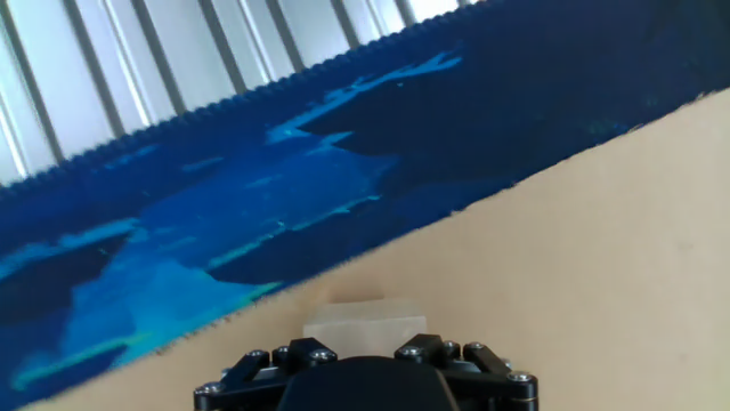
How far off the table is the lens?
The camera is at 13in.
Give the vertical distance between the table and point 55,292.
Its height is 0in.
